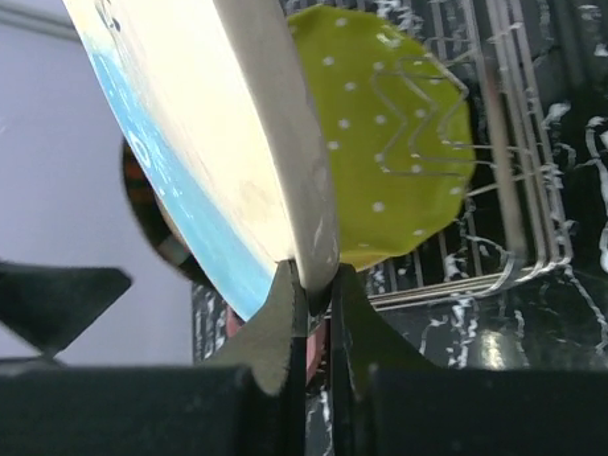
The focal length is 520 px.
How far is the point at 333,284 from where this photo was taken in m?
0.126

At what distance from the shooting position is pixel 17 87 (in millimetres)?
843

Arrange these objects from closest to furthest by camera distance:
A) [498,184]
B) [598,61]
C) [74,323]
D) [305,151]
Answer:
1. [305,151]
2. [74,323]
3. [598,61]
4. [498,184]

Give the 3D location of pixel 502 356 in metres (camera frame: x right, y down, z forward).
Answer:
(0.149, 0.096, 0.383)

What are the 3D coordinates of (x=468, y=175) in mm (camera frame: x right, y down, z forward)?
(126, -41, 391)

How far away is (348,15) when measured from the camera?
394 millimetres

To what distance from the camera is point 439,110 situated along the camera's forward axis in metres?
0.403

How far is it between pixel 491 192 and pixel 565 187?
6.0 cm

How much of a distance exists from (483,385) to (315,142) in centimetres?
7.2

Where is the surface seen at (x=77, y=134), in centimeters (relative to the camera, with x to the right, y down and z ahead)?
(-38.4, -16.0, 88.5)

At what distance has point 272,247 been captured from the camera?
0.502ft

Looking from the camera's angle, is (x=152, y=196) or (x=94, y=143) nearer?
(x=152, y=196)

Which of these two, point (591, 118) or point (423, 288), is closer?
point (591, 118)

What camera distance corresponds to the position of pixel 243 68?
8.9cm

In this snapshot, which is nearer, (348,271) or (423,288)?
(348,271)

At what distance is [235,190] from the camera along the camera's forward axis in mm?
161

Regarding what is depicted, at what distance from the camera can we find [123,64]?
0.656ft

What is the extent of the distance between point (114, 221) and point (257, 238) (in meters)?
0.797

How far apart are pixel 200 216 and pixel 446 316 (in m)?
0.284

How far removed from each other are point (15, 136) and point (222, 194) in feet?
2.610

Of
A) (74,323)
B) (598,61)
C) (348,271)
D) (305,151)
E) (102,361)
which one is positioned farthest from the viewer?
(102,361)

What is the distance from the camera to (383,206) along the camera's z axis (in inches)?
14.75
